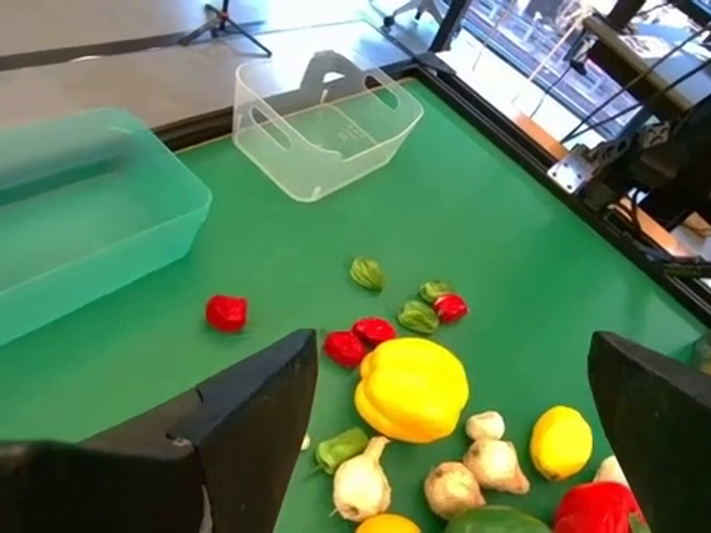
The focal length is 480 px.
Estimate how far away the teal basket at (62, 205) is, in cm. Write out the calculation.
True size ~ 14.3 cm
Edge pixels: (39, 123), (77, 309)
Apparent size = sqrt((77 - 39)**2 + (309 - 123)**2) = 190 px
Distance from the camera = focal length * true size / apparent size = 480 * 14.3 / 190 = 36.1 cm
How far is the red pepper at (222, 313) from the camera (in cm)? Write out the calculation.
True size ~ 3.1 cm
Edge pixels: (206, 313), (246, 313)
Apparent size = 246 - 206 = 40 px
Distance from the camera = focal length * true size / apparent size = 480 * 3.1 / 40 = 37.2 cm
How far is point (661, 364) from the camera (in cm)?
8.2
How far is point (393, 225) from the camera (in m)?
0.552
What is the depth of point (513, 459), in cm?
39.1
